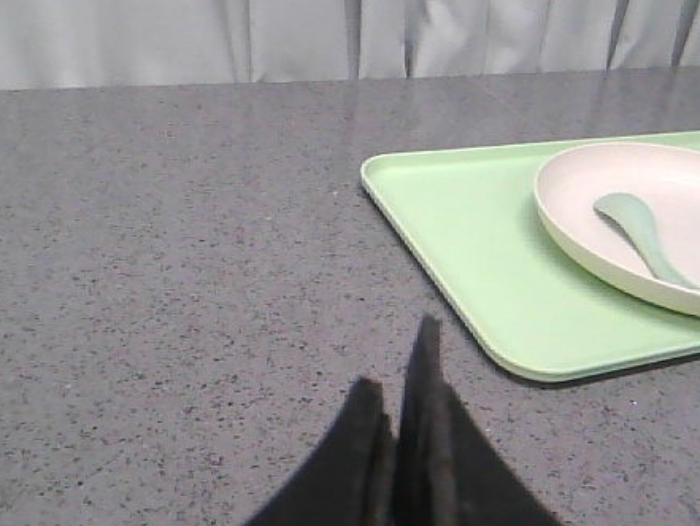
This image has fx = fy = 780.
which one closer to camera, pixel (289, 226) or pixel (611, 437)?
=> pixel (611, 437)
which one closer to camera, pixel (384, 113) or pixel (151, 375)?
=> pixel (151, 375)
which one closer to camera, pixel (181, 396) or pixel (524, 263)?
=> pixel (181, 396)
